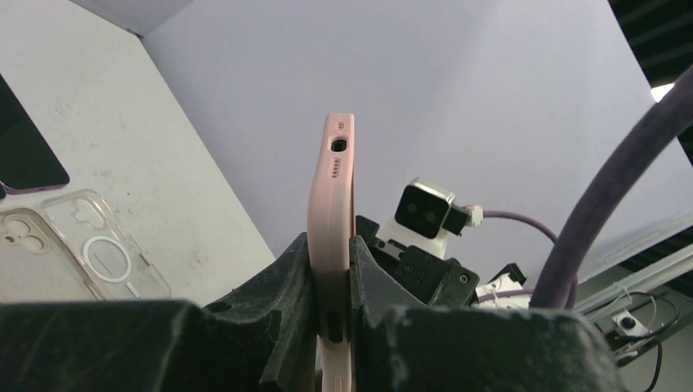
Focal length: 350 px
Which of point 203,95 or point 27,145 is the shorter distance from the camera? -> point 27,145
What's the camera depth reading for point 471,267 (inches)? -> 32.8
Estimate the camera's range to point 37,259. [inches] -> 11.8
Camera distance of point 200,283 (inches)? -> 19.3
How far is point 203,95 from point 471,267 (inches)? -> 29.1
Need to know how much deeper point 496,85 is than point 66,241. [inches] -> 17.7
